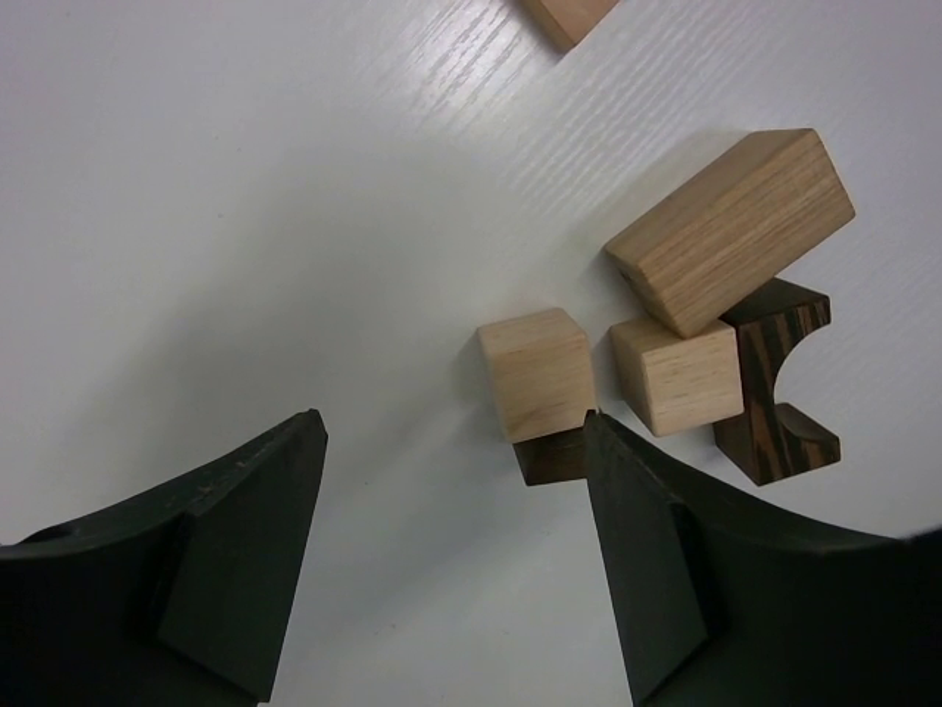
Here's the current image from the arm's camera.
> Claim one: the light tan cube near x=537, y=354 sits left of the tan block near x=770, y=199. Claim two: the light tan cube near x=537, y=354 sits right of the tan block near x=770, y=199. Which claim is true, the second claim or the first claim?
the first claim
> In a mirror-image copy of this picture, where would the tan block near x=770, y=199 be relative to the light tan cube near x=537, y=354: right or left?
left
